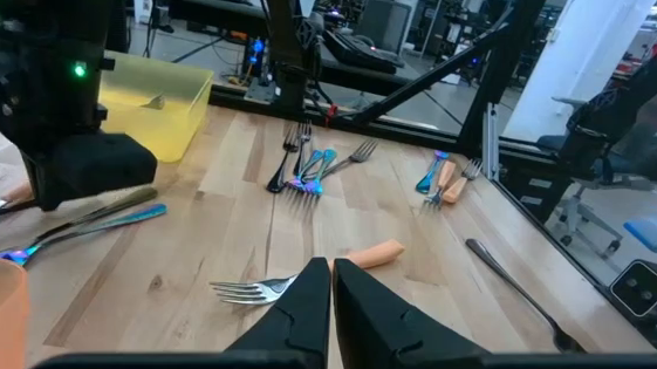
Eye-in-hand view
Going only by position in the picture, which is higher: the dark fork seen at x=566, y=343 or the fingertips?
the fingertips
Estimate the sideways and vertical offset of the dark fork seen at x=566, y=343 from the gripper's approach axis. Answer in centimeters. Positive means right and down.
[22.2, 16.7]
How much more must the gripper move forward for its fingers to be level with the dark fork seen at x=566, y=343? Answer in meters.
0.170
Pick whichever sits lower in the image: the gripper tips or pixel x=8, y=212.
the gripper tips
